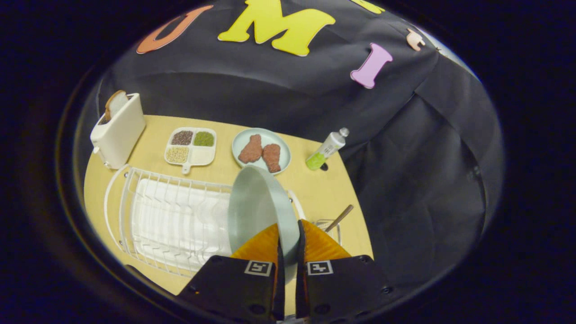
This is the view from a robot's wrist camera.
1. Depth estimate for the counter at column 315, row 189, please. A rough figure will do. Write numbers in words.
Forty-nine centimetres.
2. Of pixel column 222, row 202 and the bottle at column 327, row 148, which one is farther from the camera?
The bottle at column 327, row 148.
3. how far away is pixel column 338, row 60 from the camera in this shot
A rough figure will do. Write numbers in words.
Forty centimetres.
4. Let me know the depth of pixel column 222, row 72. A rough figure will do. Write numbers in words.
Thirty-six centimetres.
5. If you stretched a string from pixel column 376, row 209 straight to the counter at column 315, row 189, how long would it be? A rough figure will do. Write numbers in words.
Sixty-three centimetres.
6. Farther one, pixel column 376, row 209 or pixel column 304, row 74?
Pixel column 376, row 209.
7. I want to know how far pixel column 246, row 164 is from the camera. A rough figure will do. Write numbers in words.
Forty-three centimetres.
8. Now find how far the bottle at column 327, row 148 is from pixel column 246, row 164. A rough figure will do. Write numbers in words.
Twenty-six centimetres.
